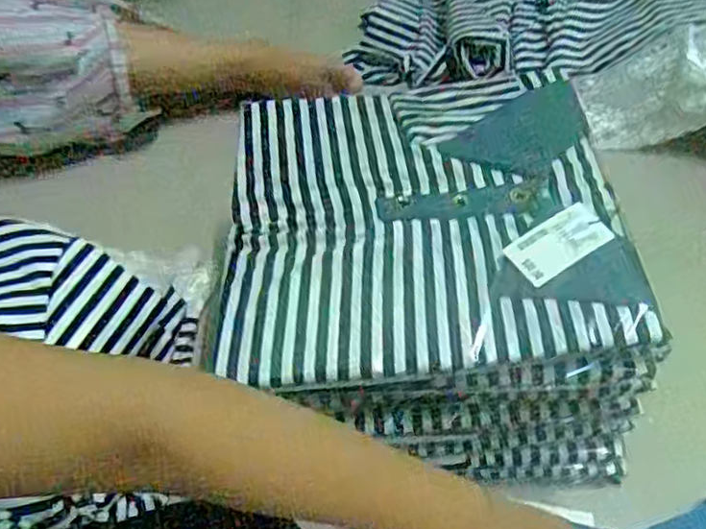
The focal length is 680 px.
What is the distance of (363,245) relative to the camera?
45.9cm

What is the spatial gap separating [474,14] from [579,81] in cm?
19.5

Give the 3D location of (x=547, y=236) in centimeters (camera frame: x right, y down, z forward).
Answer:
(12.6, -1.8, 43.6)

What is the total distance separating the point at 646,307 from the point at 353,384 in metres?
0.181

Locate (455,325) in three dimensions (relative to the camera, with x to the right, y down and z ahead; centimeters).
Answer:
(6.5, 3.9, 42.6)

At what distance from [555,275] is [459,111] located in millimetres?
170

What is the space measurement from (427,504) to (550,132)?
278mm

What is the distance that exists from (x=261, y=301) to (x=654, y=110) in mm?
503

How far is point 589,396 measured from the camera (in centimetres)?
46.5

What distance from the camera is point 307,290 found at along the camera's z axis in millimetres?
447

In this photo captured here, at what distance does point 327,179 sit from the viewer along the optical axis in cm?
50.3

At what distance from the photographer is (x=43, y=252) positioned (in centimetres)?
49.7

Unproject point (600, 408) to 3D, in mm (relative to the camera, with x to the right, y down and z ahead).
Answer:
(173, 101, 472)

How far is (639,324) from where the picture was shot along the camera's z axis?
15.54 inches

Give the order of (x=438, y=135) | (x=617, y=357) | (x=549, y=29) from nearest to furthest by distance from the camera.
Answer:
(x=617, y=357) → (x=438, y=135) → (x=549, y=29)

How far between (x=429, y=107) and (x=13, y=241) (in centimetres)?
33.2

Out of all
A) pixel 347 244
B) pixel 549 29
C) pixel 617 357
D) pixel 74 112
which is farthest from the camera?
pixel 549 29

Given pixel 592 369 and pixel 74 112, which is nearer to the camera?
pixel 592 369

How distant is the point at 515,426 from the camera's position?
0.486 meters

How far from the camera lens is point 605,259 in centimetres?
42.2

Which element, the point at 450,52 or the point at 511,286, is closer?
the point at 511,286

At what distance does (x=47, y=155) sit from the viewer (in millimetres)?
751

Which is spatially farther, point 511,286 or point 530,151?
point 530,151
